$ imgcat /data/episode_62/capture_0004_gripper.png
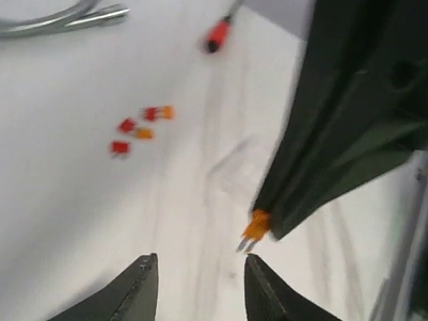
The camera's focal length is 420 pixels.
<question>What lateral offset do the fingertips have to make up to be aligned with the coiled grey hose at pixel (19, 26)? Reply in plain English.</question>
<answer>The off-center distance of the coiled grey hose at pixel (19, 26) from the gripper centerline is 7.6 in to the left.</answer>
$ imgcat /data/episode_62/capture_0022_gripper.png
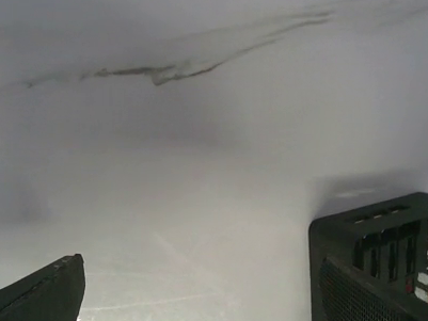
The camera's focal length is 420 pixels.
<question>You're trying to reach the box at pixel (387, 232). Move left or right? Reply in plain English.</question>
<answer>To reach the box at pixel (387, 232), the hand has to go right.</answer>
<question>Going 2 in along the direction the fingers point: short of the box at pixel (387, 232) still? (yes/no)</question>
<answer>No</answer>
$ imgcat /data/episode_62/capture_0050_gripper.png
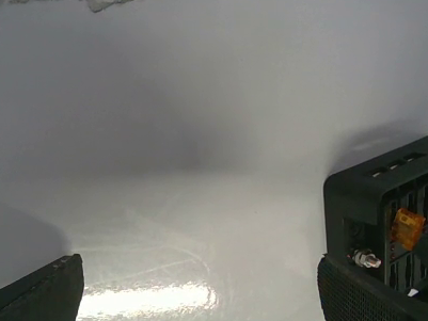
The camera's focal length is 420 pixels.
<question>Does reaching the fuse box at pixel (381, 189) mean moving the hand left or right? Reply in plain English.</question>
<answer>Aligning the TCP with the fuse box at pixel (381, 189) requires a shift to the right.</answer>
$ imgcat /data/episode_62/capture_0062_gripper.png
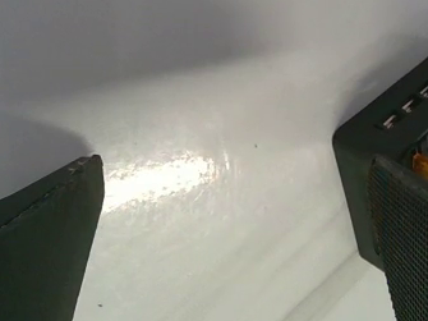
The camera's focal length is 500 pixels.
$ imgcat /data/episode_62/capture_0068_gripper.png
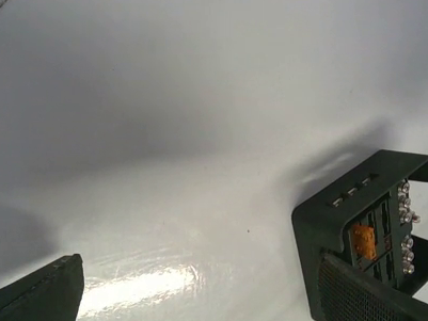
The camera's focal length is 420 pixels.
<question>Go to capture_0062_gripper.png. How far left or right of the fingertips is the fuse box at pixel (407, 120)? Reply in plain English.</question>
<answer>To be in line with the fuse box at pixel (407, 120), the fingertips should slide 3.1 in to the right.</answer>
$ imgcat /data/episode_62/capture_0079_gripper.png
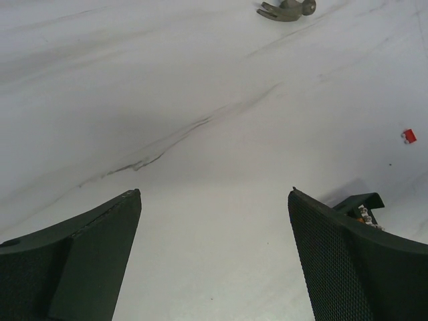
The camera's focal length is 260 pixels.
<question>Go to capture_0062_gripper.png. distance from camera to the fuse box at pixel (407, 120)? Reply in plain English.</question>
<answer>The z-distance from the camera to the fuse box at pixel (407, 120) is 8.2 in.</answer>
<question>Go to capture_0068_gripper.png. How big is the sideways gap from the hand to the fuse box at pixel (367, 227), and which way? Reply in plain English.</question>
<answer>Laterally, the fuse box at pixel (367, 227) lies away from the gripper tips by 3.7 in to the right.</answer>
